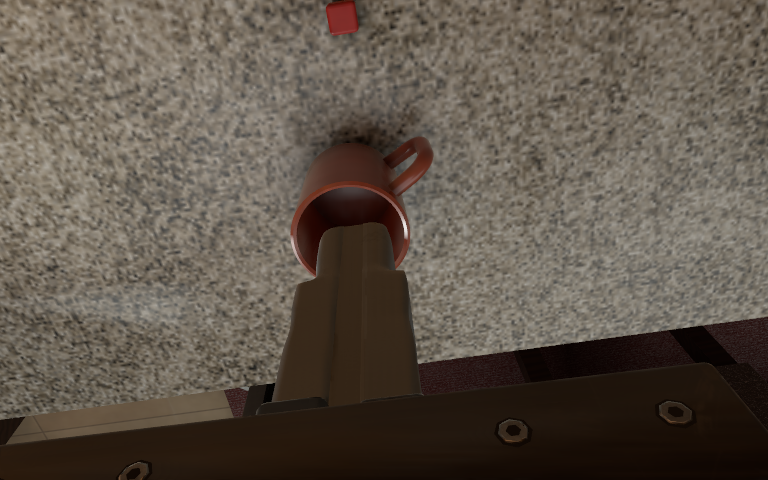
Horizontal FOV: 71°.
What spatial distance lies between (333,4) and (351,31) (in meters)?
0.020

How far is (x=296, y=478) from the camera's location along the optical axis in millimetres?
67

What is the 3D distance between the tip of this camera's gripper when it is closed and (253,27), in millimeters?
277

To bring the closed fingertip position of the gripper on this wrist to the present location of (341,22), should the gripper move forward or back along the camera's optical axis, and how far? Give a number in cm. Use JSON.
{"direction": "forward", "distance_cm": 19.6}

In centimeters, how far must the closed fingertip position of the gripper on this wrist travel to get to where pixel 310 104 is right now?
26.8

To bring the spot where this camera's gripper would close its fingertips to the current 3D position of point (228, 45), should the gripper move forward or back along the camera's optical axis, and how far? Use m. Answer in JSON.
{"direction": "forward", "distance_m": 0.219}

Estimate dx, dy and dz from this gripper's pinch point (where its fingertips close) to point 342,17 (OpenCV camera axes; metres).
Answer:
(-0.020, -0.153, 0.195)

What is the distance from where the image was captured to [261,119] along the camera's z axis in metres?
0.409

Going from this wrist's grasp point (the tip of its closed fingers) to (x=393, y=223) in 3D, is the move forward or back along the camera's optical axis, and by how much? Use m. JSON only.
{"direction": "forward", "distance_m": 0.245}

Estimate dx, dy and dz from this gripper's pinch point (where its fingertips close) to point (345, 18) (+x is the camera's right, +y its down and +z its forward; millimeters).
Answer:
(-18, -153, 195)

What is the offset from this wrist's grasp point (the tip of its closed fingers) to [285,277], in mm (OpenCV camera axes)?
(-80, 29, 310)

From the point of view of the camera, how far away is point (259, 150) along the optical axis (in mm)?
420

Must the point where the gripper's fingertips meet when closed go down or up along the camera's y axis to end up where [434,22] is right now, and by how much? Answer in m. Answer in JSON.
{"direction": "up", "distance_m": 0.159}

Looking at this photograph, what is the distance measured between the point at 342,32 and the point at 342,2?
0.019 meters

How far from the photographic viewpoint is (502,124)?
41.9cm

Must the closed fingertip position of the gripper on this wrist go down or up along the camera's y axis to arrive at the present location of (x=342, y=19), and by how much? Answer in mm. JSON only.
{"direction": "up", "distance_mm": 152}

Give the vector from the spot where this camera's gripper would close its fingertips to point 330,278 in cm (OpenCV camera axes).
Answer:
(-0.5, 0.5, -3.2)

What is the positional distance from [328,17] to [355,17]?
0.059 ft

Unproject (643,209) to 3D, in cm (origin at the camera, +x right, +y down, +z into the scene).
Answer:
(22.3, -2.6, 46.0)

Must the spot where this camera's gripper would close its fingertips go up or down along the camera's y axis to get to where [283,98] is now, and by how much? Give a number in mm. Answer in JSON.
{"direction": "up", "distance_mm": 110}
